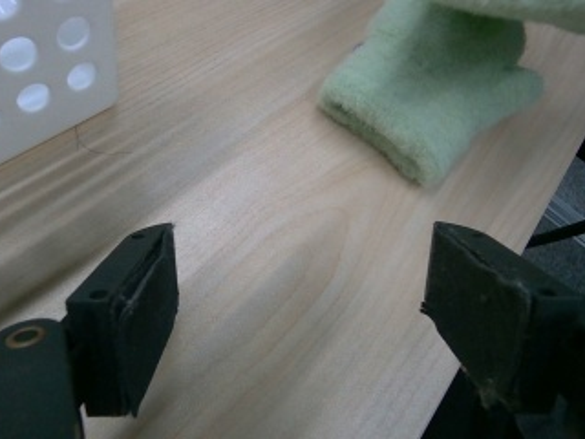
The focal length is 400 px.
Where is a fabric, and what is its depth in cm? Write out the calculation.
Position in the image: (430, 83)
Opposite edges: (370, 26), (493, 123)
Size in pixels = sqrt((493 - 370)^2 + (123 - 26)^2) = 157 px
Real size: about 6.8 cm
Depth = focal length * real size / size in pixels = 400 * 6.8 / 157 = 17.3 cm
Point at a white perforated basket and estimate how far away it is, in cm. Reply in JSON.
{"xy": [2, 64], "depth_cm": 9.5}
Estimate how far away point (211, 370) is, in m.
0.110
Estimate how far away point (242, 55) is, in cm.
17.1
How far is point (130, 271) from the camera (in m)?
0.075
